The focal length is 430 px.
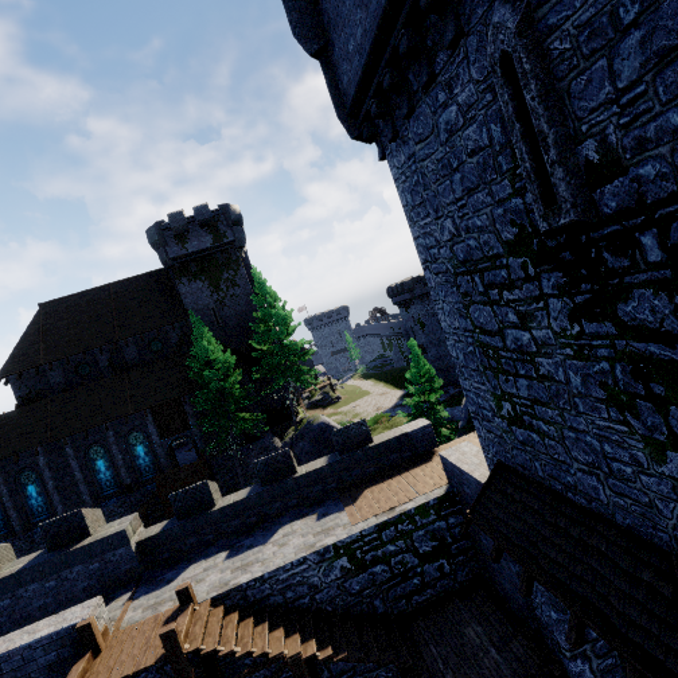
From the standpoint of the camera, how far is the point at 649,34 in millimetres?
3498

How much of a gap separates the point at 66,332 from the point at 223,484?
1869cm

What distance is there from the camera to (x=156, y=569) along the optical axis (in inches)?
574

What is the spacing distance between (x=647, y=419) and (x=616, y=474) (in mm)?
1265

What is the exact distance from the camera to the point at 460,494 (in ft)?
40.9

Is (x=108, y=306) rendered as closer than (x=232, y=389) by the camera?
No

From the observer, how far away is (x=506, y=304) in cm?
700

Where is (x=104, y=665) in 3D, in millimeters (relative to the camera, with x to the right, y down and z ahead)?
(-5337, 7441, 10194)

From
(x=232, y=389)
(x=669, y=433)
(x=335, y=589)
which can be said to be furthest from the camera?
(x=232, y=389)

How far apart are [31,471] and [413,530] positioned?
3334cm

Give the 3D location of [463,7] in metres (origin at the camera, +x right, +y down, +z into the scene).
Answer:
(1.66, -4.41, 5.57)

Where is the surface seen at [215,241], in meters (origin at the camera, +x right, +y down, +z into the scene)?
(-10.75, -8.58, 38.04)

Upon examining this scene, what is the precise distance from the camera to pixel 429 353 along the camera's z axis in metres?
66.2

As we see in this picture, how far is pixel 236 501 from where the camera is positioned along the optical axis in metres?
15.2

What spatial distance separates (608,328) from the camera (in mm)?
5049

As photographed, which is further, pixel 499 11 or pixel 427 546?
pixel 427 546

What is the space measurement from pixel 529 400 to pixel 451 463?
5.61 metres

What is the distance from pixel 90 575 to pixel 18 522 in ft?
83.5

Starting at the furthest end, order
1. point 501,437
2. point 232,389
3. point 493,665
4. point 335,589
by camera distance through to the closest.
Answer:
point 232,389 → point 335,589 → point 493,665 → point 501,437

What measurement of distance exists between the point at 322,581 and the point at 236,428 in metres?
23.0

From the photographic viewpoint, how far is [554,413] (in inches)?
265

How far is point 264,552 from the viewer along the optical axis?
13155 millimetres

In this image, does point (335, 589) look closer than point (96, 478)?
Yes
